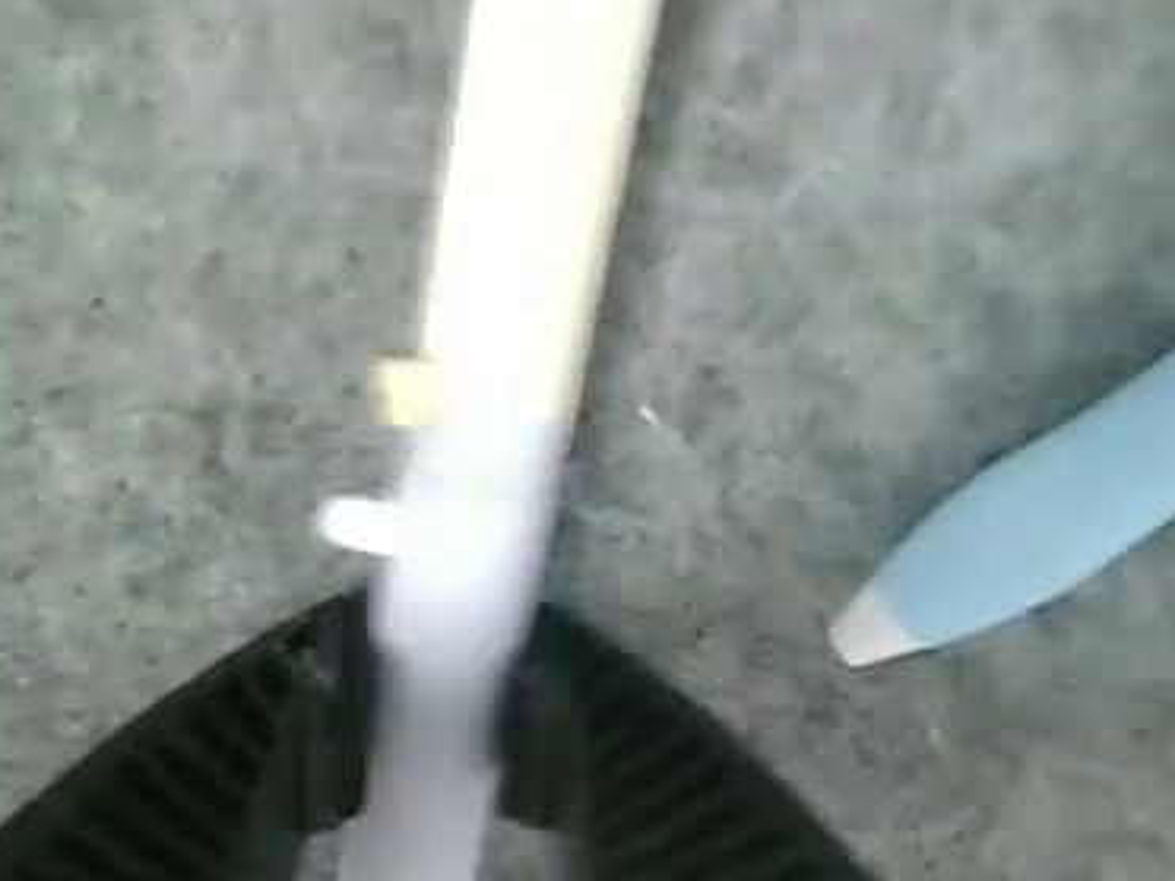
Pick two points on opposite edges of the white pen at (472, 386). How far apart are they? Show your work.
Physical size ≈ 1.5 cm
Endpoints: (381, 367), (576, 408)
Apparent size = √((576 − 381)² + (408 − 367)²) = 199 px
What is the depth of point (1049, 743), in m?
0.129
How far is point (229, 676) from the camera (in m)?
0.111
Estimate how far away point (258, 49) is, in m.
0.101
